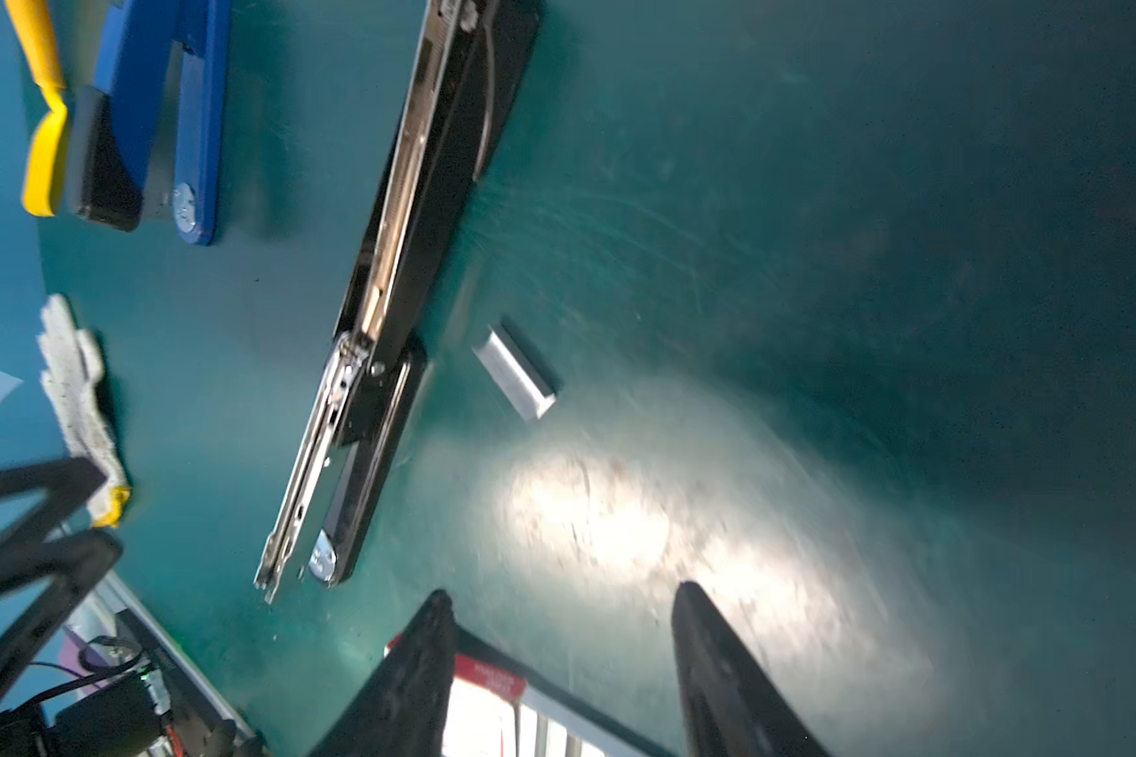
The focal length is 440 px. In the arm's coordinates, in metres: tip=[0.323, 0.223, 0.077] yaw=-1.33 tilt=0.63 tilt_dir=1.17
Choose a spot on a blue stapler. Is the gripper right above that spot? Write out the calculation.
Blue stapler: at (119, 104)
Spot straight below the gripper: (647, 497)
Gap right in the picture ~ -0.267 m
Gap up in the picture ~ 0.159 m
Picture right, in the arm's axes = (cos(yaw), sin(yaw)) = (cos(-1.33), sin(-1.33)) = (0.238, -0.971)
Picture up, in the arm's axes = (-sin(yaw), cos(yaw)) = (0.971, 0.238)
Move = gap right * picture right + gap up * picture up = -0.267 * (0.238, -0.971) + 0.159 * (0.971, 0.238) = (0.091, 0.297) m
New position = tip + move = (0.323, 0.223) + (0.091, 0.297) = (0.414, 0.520) m
Distance to move = sqrt(0.091**2 + 0.297**2) = 0.311 m
Lined up (within 0.02 m)? 0.311 >= 0.02, so no
